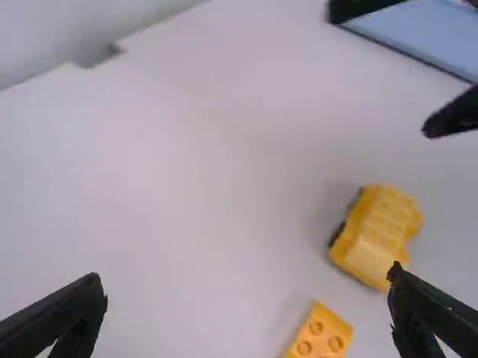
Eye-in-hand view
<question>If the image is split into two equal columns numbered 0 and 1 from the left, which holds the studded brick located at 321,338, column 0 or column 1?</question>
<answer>column 1</answer>
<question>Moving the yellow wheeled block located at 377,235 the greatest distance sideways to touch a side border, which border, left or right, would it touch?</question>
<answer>left</answer>
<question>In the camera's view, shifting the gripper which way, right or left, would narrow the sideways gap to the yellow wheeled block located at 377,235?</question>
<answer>right</answer>
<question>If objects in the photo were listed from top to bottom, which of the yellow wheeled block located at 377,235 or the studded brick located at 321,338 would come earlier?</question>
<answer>the yellow wheeled block</answer>
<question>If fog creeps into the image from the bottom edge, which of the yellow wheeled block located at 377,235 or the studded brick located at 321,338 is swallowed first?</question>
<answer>the studded brick</answer>
